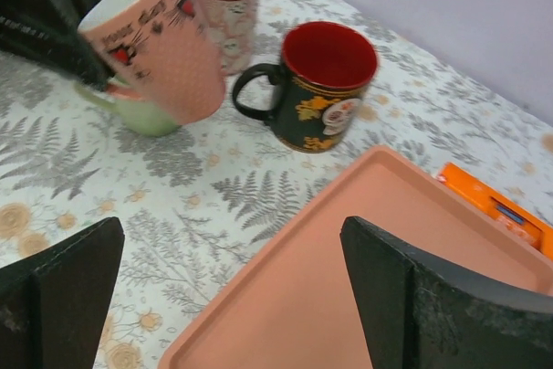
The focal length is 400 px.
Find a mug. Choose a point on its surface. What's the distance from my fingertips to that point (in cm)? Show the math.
Where the fingertips would meet: at (231, 225), depth ≈ 14.9 cm
Mug: at (162, 40), depth ≈ 22.1 cm
Forward = object depth - fingertip depth = 22.1 - 14.9 = 7.2 cm
Right of the fingertips ≈ -3.9 cm
Down from the fingertips ≈ -9.5 cm
Distance = √(forward² + right² + down²) = √(7.2² + (-3.9)² + (-9.5)²) = 12.5 cm
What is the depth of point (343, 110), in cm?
41.9
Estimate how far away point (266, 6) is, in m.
0.628
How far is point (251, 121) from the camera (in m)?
0.501
